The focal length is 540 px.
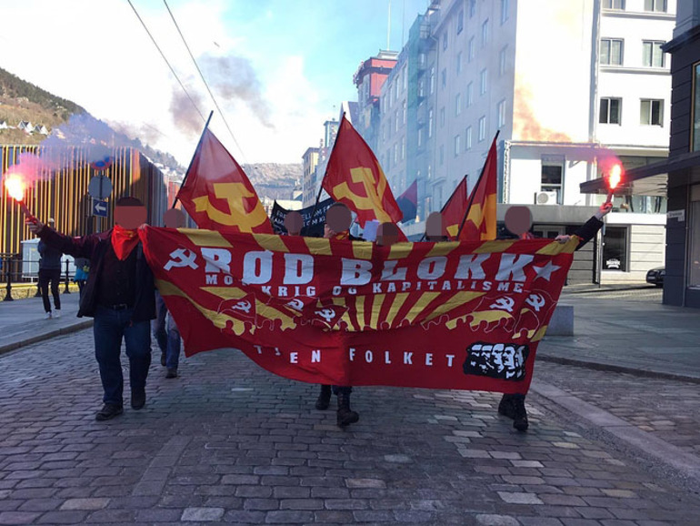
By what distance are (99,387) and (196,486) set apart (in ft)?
9.59

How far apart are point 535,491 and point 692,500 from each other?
38.2 inches

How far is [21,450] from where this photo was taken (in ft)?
12.5

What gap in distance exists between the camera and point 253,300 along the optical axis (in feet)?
15.5

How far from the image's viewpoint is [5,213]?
21.0 m

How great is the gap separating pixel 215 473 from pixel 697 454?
3.55 metres

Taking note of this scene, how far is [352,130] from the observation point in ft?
24.5

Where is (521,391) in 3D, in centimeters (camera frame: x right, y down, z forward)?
(143, 107, 452)

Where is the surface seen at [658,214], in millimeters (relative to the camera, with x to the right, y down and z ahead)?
(16564, -2610, 29094)

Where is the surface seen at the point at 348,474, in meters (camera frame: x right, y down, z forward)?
(-0.01, 1.37, 3.51)

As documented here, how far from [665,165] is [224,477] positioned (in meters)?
13.8

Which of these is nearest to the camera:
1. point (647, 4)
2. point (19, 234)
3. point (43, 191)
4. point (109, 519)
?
point (109, 519)

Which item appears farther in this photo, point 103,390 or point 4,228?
point 4,228

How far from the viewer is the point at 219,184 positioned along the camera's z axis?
7168 millimetres

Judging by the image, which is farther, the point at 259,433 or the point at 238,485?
the point at 259,433

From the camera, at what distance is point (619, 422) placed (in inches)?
193

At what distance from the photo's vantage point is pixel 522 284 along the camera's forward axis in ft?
15.4

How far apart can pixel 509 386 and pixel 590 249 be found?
26.9 m

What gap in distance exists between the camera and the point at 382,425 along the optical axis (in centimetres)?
457

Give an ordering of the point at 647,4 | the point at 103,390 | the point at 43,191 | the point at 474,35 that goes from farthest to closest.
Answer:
the point at 474,35 → the point at 647,4 → the point at 43,191 → the point at 103,390

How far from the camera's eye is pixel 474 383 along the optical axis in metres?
4.54

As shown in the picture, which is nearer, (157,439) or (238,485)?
(238,485)

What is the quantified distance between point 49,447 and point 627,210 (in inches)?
1213
